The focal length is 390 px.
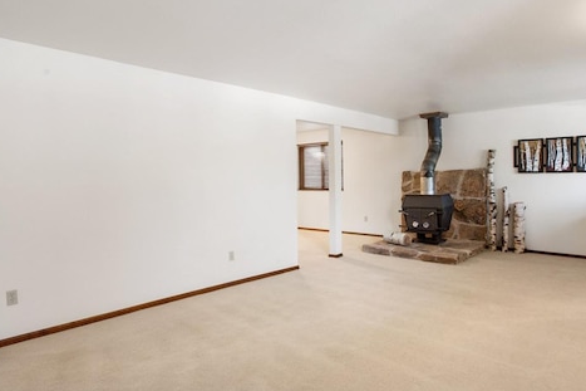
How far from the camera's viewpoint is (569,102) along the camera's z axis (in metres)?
5.69

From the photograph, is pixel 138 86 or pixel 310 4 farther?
pixel 138 86

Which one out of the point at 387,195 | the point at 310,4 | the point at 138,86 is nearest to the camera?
the point at 310,4

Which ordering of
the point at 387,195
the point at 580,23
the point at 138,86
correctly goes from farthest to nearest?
the point at 387,195 → the point at 138,86 → the point at 580,23

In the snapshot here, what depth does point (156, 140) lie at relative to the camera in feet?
12.2

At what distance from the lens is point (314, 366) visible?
99.5 inches

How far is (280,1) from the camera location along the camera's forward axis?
7.67 ft

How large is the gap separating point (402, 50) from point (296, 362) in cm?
258

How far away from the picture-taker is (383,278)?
182 inches

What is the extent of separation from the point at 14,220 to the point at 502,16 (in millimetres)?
3804

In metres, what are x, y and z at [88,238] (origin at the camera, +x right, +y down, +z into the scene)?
(-1.75, 0.36, 3.29)

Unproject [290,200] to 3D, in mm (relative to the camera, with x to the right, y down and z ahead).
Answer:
(-39, 62, 5101)

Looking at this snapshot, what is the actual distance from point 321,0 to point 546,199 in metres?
5.25

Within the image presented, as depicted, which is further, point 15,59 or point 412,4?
point 15,59

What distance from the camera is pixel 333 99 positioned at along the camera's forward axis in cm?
528

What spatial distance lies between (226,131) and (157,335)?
2240mm

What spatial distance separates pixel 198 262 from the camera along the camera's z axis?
412cm

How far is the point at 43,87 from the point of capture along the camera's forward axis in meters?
3.03

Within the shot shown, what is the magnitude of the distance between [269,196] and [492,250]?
380cm

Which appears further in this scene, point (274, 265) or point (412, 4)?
point (274, 265)

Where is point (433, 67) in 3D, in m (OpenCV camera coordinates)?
(1.37, -1.25, 3.81)

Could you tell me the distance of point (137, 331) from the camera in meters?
3.11

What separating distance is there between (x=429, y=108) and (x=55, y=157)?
17.0 ft
